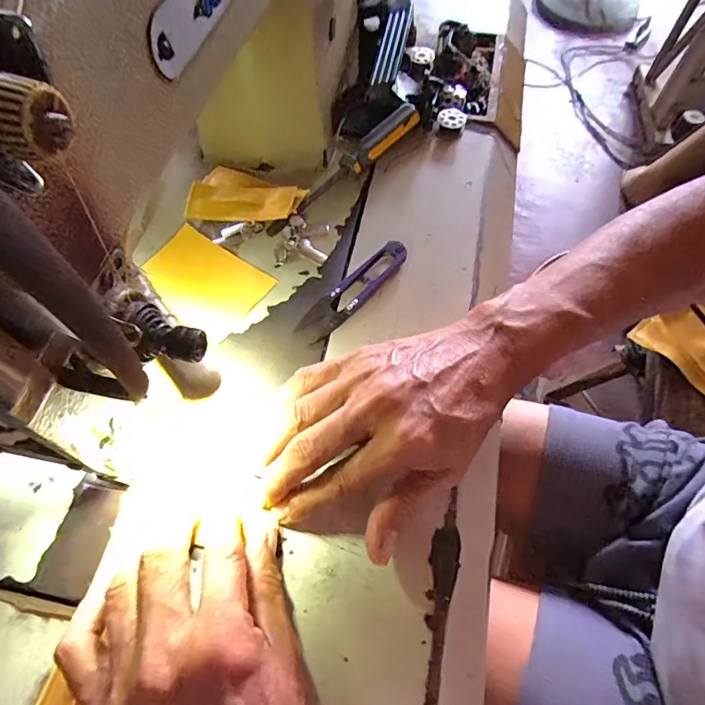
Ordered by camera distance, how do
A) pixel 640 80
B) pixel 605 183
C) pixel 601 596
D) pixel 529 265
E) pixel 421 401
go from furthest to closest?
pixel 640 80 > pixel 605 183 > pixel 529 265 > pixel 601 596 > pixel 421 401

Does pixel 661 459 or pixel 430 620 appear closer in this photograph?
pixel 430 620

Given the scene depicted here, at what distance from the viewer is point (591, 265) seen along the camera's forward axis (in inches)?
10.46

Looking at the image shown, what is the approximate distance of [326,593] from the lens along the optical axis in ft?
0.764

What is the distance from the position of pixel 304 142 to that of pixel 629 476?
0.399 m

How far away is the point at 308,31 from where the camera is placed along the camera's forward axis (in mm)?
290

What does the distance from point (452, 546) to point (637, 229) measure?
22.0 cm

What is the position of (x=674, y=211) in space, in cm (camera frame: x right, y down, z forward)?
(19.9, -8.7, 27.6)

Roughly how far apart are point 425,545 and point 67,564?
0.630ft

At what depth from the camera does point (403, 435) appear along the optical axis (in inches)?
8.30

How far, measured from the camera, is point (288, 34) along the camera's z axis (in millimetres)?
288

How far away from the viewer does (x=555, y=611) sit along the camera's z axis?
376mm

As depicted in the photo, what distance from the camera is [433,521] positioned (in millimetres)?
249

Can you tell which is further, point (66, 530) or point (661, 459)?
point (661, 459)

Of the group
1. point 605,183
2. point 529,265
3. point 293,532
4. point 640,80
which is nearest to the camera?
point 293,532

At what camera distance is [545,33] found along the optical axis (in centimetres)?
183.5

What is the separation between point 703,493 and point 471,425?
295 mm

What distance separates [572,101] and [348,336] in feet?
6.214

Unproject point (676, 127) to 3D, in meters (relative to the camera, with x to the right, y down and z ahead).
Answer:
(1.141, -0.792, 1.573)

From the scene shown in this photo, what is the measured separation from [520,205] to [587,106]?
0.657 meters

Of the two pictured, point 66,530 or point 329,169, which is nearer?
point 66,530

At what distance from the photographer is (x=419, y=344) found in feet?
0.817

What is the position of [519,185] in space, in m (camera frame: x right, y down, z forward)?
(0.545, -0.543, 1.455)
